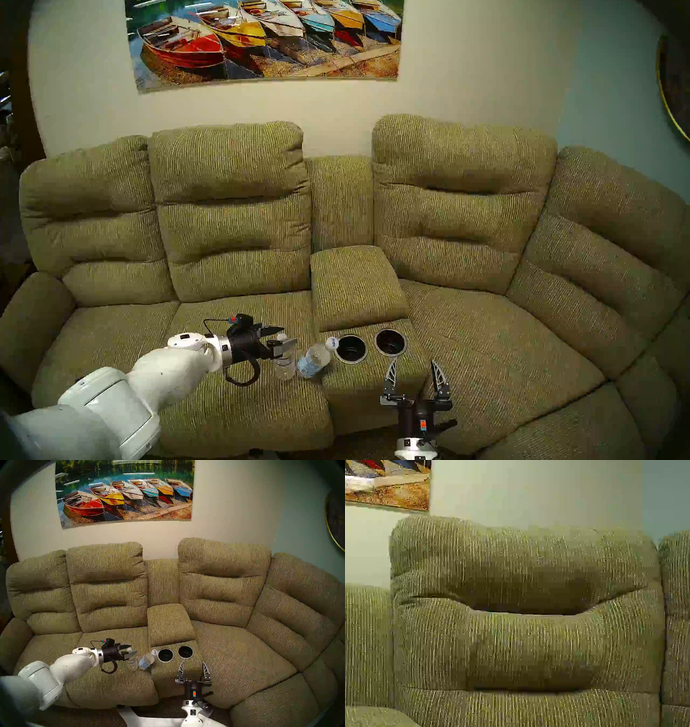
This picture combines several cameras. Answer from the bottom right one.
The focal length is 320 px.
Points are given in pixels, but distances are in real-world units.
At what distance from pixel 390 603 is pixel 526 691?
43.6cm

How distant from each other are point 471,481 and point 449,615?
2.448ft

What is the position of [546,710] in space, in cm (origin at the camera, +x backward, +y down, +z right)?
(-70.1, 25.4, 7.4)

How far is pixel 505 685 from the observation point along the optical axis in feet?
2.409

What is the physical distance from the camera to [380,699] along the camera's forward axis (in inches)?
27.74

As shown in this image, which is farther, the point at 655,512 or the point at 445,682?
the point at 655,512

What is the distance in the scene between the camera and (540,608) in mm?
845

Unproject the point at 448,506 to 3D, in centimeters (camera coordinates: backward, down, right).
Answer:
(-124.5, -34.4, -25.5)

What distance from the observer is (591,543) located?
87.8 cm

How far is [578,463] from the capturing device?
1598 mm

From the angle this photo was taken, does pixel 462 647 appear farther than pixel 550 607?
No

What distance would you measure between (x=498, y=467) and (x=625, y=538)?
695mm

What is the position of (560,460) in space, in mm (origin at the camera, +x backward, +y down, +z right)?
(-1546, -602, 202)

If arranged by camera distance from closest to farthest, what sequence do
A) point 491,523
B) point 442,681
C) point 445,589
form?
point 442,681 < point 445,589 < point 491,523

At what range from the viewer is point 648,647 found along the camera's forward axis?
2.548 ft

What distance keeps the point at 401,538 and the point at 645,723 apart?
73.8 centimetres

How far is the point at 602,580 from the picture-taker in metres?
0.850

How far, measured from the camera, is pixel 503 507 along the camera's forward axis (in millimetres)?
1373

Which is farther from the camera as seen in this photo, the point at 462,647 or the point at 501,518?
the point at 501,518

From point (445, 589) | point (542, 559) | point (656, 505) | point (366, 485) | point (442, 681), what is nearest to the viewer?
point (442, 681)

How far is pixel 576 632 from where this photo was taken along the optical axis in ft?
2.554

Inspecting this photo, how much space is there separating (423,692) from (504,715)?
0.189m

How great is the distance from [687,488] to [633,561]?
93.8 cm
